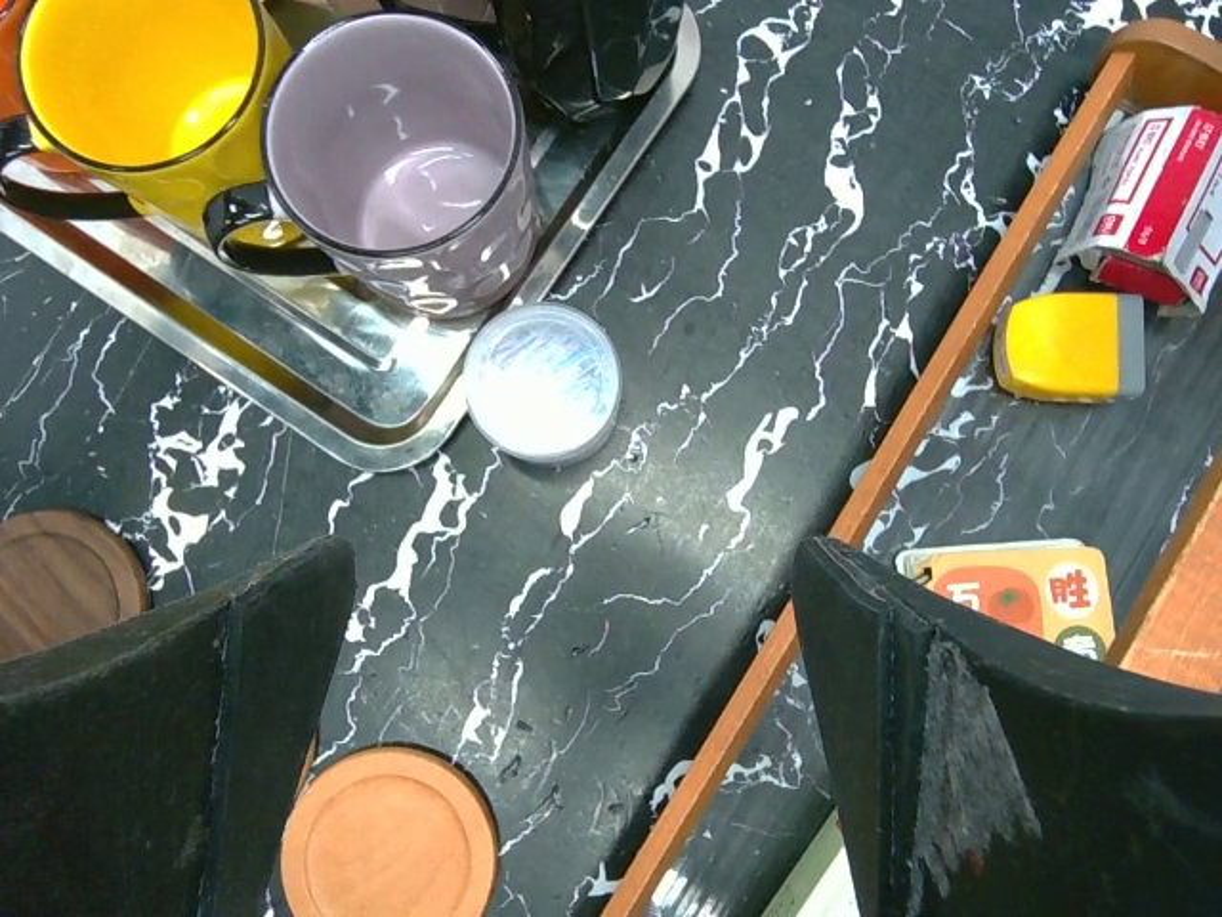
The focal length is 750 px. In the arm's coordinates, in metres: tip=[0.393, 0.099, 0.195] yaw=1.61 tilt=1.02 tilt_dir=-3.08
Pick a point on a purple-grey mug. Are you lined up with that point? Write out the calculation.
Purple-grey mug: at (396, 161)
Going straight down, the gripper lands at: (601, 560)
Gap right in the image: about -0.088 m
Gap up in the image: about 0.173 m
Image right, in the arm's axes = (cos(yaw), sin(yaw)) = (cos(1.61), sin(1.61)) = (-0.039, 0.999)
Image up, in the arm's axes = (-sin(yaw), cos(yaw)) = (-0.999, -0.039)
Move = gap right * image right + gap up * image up = -0.088 * (-0.039, 0.999) + 0.173 * (-0.999, -0.039) = (-0.169, -0.095) m
Goal = tip + move = (0.393, 0.099) + (-0.169, -0.095) = (0.224, 0.004) m
Distance to move = sqrt((-0.169)^2 + (-0.095)^2) = 0.194 m
Lined up (within 0.02 m)? 0.194 >= 0.02, so no
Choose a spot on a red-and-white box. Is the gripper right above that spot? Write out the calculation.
Red-and-white box: at (1148, 228)
Going straight down, the gripper lands at: (601, 560)
Gap right in the image: about 0.219 m
Gap up in the image: about 0.129 m
Image right, in the arm's axes = (cos(yaw), sin(yaw)) = (cos(1.61), sin(1.61)) = (-0.039, 0.999)
Image up, in the arm's axes = (-sin(yaw), cos(yaw)) = (-0.999, -0.039)
Move = gap right * image right + gap up * image up = 0.219 * (-0.039, 0.999) + 0.129 * (-0.999, -0.039) = (-0.137, 0.214) m
Goal = tip + move = (0.393, 0.099) + (-0.137, 0.214) = (0.256, 0.313) m
Distance to move = sqrt((-0.137)^2 + 0.214^2) = 0.254 m
Lined up (within 0.02 m)? 0.254 >= 0.02, so no
